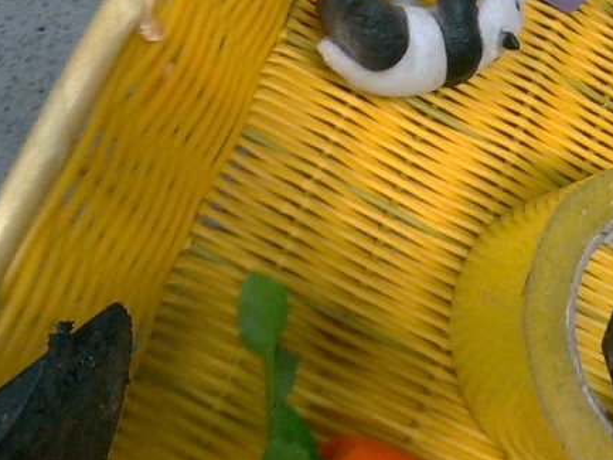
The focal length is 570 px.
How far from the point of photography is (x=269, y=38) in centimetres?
20.7

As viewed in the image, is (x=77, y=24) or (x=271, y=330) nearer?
(x=271, y=330)

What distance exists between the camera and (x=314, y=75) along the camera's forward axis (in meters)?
0.21

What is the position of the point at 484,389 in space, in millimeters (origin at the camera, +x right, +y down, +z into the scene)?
(57, 51, 180)

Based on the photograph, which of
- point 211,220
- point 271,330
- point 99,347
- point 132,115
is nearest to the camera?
point 99,347

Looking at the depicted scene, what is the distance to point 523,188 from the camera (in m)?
0.22

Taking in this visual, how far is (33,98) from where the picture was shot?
200 mm

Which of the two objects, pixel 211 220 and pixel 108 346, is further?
pixel 211 220

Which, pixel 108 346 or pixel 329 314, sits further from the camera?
pixel 329 314

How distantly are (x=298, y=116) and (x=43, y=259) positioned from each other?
0.11 m

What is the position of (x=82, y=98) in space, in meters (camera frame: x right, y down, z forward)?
(-0.052, -0.031, 0.131)

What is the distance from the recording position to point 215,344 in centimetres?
18.2

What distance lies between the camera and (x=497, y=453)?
19.5 centimetres

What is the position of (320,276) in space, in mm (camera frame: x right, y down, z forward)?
(5, 16, 197)

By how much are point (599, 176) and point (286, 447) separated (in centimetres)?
12.1

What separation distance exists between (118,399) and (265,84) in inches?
5.48

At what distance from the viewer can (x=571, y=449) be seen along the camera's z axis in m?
0.15

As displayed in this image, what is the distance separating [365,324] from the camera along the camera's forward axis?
0.20 meters

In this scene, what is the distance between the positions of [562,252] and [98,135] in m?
0.13

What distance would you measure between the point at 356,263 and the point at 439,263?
1.27 inches

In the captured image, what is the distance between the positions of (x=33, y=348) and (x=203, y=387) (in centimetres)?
6.0

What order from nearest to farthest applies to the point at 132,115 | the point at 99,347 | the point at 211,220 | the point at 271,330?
the point at 99,347
the point at 132,115
the point at 271,330
the point at 211,220

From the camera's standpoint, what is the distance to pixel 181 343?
18.1 cm
